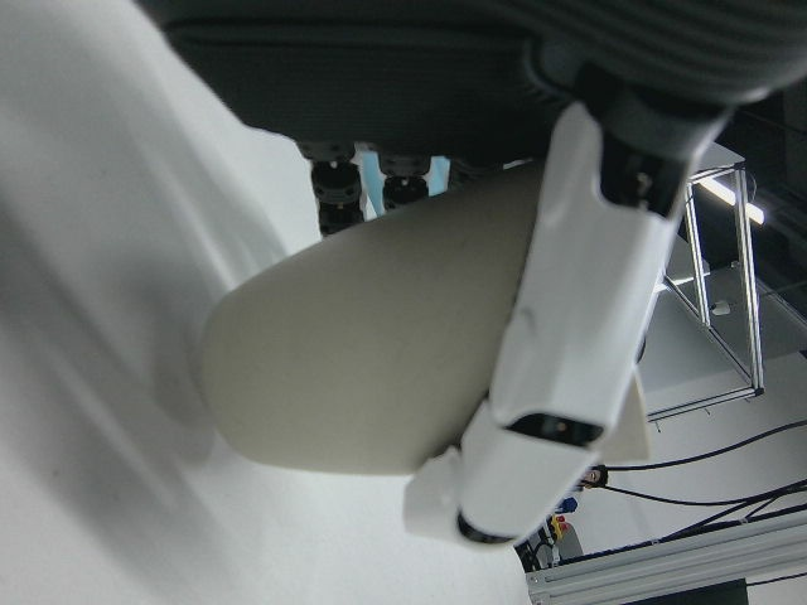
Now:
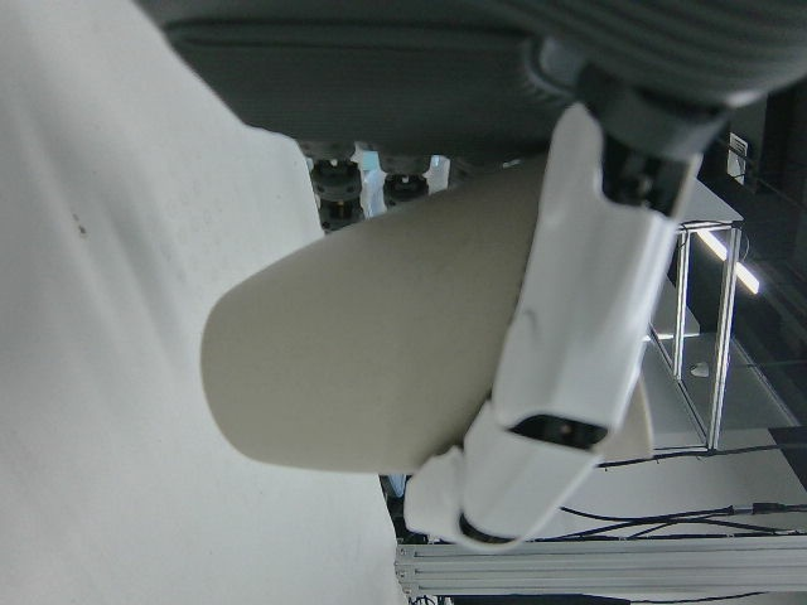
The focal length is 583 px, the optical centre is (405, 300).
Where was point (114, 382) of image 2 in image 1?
[363, 546]
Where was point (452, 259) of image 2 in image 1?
moved
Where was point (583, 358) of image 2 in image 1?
moved
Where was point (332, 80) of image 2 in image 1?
on the gripper
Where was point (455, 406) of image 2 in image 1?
moved
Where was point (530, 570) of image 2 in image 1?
[662, 571]
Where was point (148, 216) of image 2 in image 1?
hidden
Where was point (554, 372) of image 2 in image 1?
moved
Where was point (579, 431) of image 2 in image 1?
on the gripper
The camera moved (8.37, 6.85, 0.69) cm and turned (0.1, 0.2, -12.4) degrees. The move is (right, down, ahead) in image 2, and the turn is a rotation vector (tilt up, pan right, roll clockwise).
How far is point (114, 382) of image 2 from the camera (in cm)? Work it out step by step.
In image 1: (363, 546)
Lens distortion: small
With the camera's turn undone = (363, 546) rotated by (-0.1, -0.2, 12.4) degrees = (309, 532)
Parallax in x = 309 − 114 = 195 px
Pixels from centre = 309 − 405 = -96 px
Depth = (focal length × move right − pixels from centre × move ahead) ÷ parallax = (583 × 8.37 − (-96) × 0.69) ÷ 195 = (4879.71 − (-66.24)) ÷ 195 = 4945.95 ÷ 195 = 25.4 cm
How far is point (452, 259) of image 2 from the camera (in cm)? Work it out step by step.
In image 1: it moved, so can't triangulate
Depth by eye ≈ 10.9 cm
